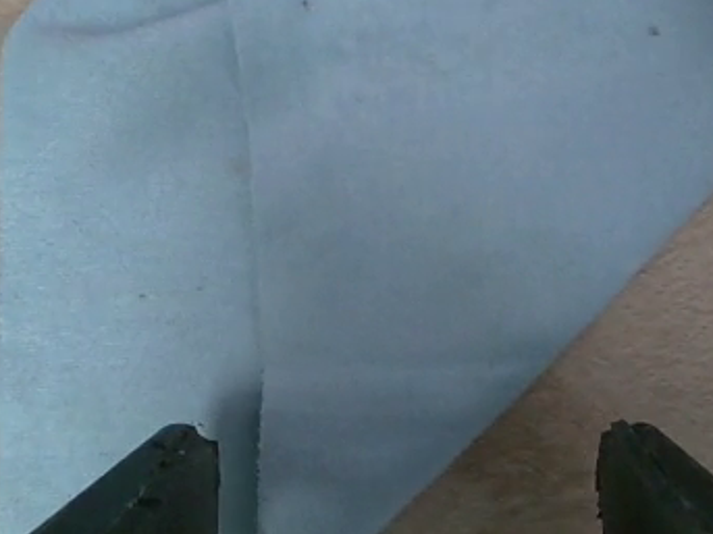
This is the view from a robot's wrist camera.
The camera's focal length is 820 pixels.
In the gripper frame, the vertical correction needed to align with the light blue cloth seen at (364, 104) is 3.7 centimetres up.
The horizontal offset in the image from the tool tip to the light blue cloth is 0.6 centimetres left.
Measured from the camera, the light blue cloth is 10.1 centimetres away.
